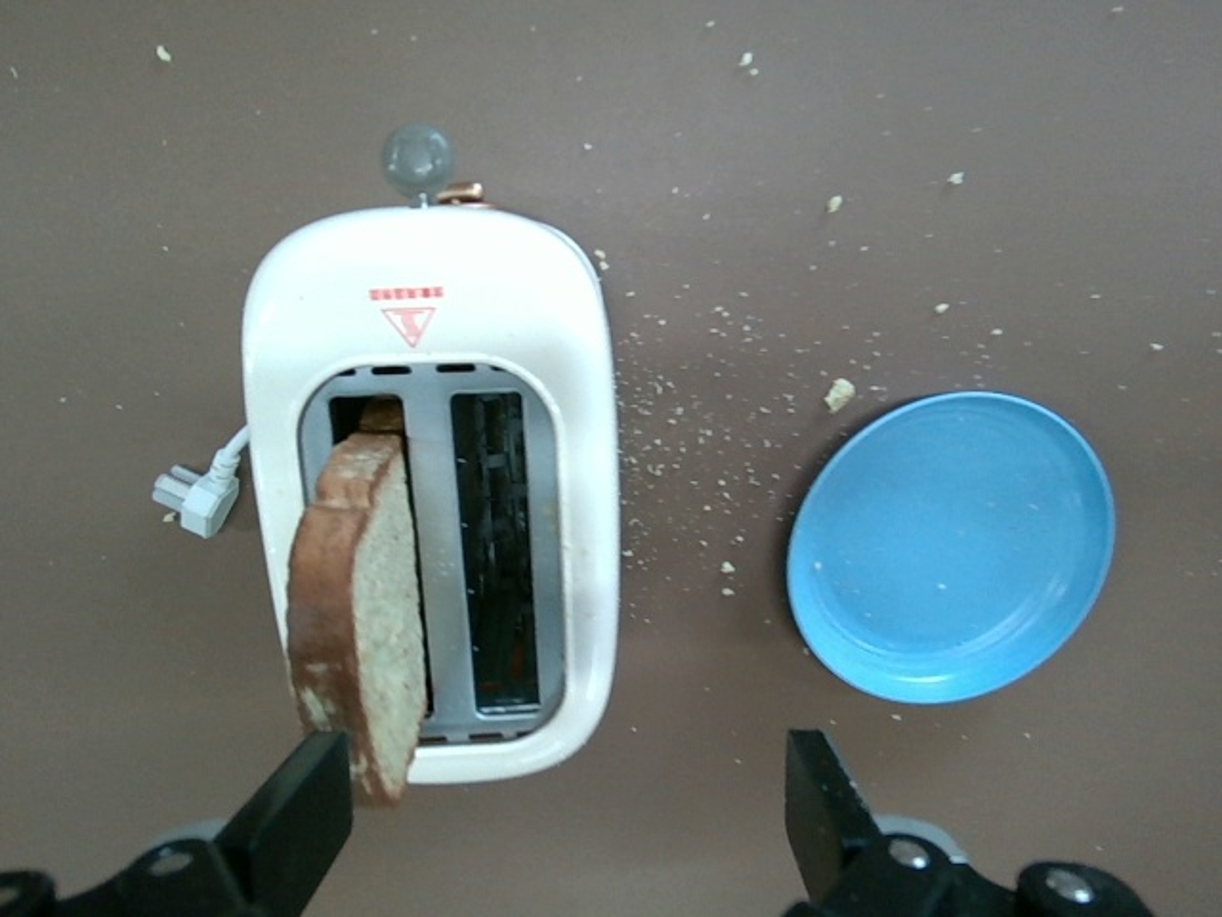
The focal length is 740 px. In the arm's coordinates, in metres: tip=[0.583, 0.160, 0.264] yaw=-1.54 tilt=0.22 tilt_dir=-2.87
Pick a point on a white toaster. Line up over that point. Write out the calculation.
White toaster: at (455, 310)
Spot straight below the gripper: (572, 550)
Gap right in the picture: about -0.035 m
Gap up in the picture: about 0.086 m
Picture right, in the arm's axes = (cos(yaw), sin(yaw)) = (cos(-1.54), sin(-1.54)) = (0.031, -1.000)
Picture up, in the arm's axes = (-sin(yaw), cos(yaw)) = (1.000, 0.031)
Move = gap right * picture right + gap up * picture up = -0.035 * (0.031, -1.000) + 0.086 * (1.000, 0.031) = (0.085, 0.038) m
Target = tip + move = (0.583, 0.160) + (0.085, 0.038) = (0.668, 0.198) m
Length of the move = sqrt(0.085^2 + 0.038^2) = 0.093 m
Lined up before the move (within 0.02 m)? 0.093 >= 0.02, so no
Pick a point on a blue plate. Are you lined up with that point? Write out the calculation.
Blue plate: at (951, 543)
Spot straight below the gripper: (572, 550)
Gap right in the picture: about 0.229 m
Gap up in the picture: about -0.073 m
Picture right, in the arm's axes = (cos(yaw), sin(yaw)) = (cos(-1.54), sin(-1.54)) = (0.031, -1.000)
Picture up, in the arm's axes = (-sin(yaw), cos(yaw)) = (1.000, 0.031)
Move = gap right * picture right + gap up * picture up = 0.229 * (0.031, -1.000) + (-0.073) * (1.000, 0.031) = (-0.066, -0.231) m
Target = tip + move = (0.583, 0.160) + (-0.066, -0.231) = (0.517, -0.071) m
Length of the move = sqrt((-0.066)^2 + (-0.231)^2) = 0.240 m
Lined up (within 0.02 m)? 0.240 >= 0.02, so no
